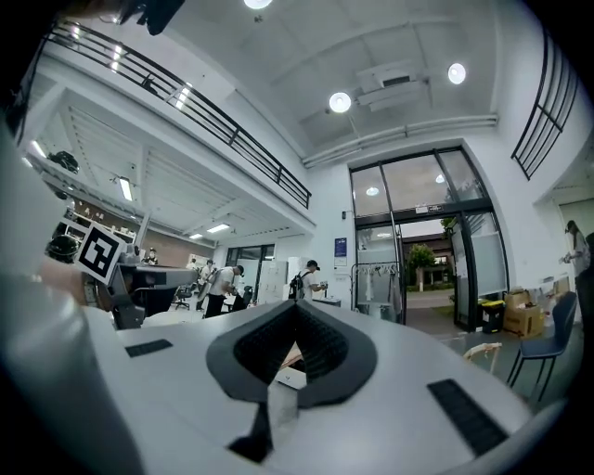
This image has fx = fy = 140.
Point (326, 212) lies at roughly 134.3 in from the camera.
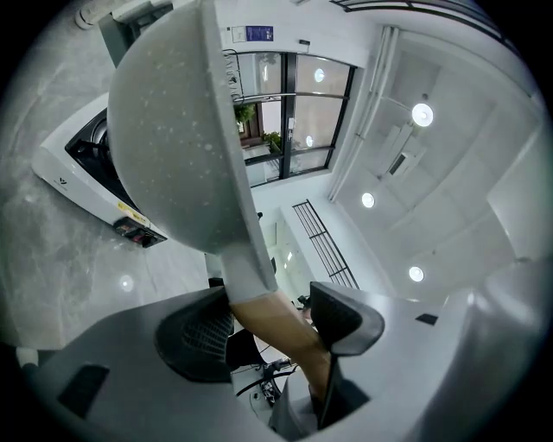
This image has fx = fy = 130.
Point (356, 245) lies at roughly 167.2 in from the camera.
